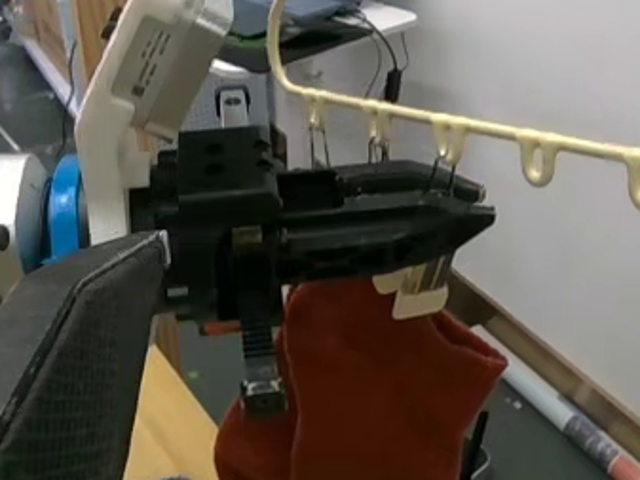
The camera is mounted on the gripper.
hey which is further back, the surface at <566, 363> or the surface at <177, 160> the surface at <566, 363>
Estimate the camera's range to the surface at <109, 76>. Use cm. 20.1 cm
Which is closer to the camera if you compare the surface at <435, 219> and the surface at <88, 405>? the surface at <88, 405>
What's the as-the-crow-flies distance from the surface at <230, 230> to the surface at <109, 76> in cm? 5.3 cm
Measure the straight-line distance from the surface at <61, 247> to the surface at <88, 405>. Use cm. 16.0 cm
